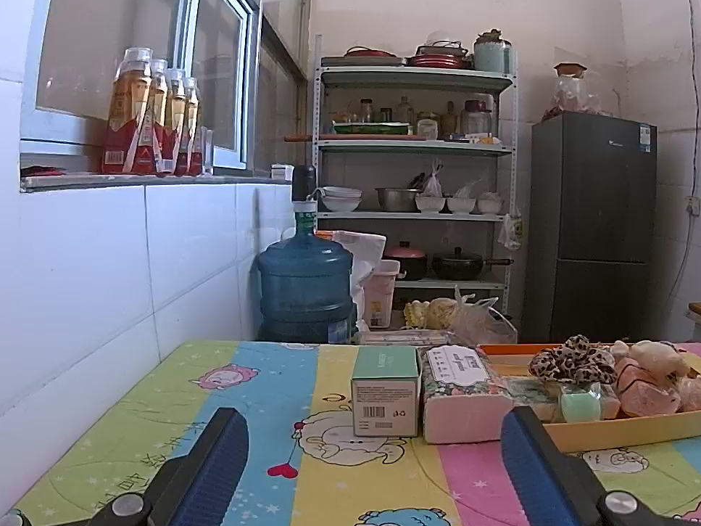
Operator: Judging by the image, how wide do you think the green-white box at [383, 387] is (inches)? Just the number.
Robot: 2.6
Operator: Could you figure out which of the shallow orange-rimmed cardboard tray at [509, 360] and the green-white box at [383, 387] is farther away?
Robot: shallow orange-rimmed cardboard tray
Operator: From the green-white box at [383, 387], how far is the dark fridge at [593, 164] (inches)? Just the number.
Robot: 75.6
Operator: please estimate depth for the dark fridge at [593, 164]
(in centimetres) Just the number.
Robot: 188.1
